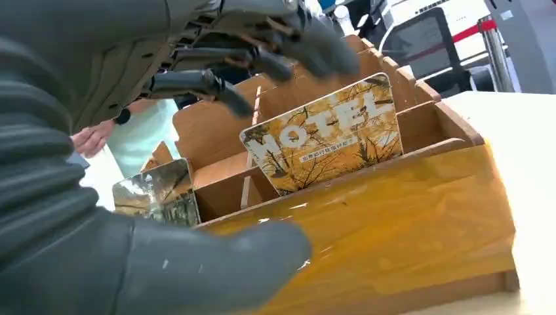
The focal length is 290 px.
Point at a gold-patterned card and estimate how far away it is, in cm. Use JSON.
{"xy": [332, 137], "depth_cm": 10.2}
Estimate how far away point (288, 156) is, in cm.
10.7
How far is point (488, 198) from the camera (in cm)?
10.5
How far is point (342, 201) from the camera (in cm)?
11.3
